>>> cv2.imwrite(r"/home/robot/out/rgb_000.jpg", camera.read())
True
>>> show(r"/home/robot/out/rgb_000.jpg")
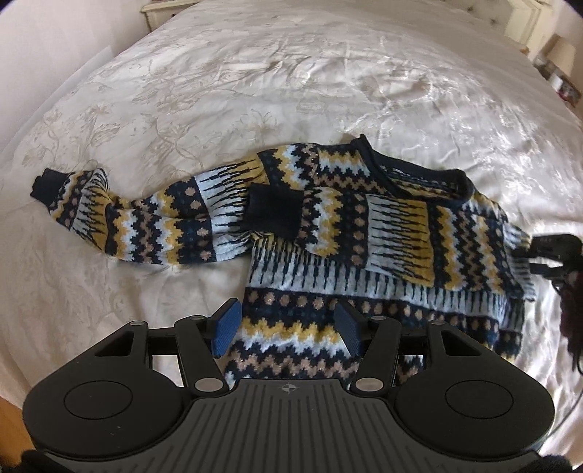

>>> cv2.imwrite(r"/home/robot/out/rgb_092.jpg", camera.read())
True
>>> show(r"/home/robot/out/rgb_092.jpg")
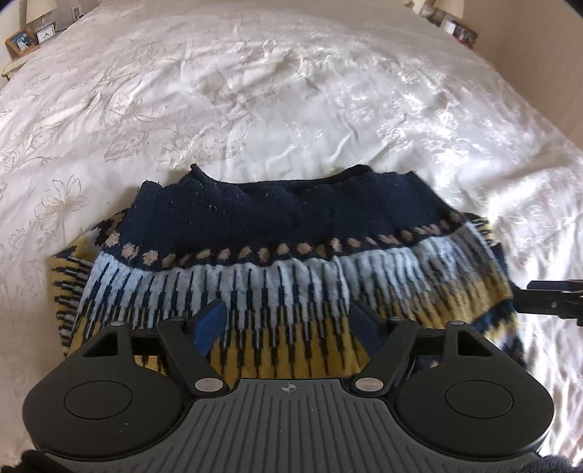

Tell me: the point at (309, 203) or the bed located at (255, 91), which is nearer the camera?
point at (309, 203)
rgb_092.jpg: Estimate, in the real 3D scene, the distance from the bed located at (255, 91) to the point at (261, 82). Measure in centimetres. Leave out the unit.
3.1
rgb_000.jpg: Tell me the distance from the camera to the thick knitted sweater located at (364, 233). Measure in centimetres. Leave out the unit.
29.8
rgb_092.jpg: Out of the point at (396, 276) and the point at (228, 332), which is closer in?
point at (228, 332)
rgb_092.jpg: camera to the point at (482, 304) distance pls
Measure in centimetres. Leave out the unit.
19.1
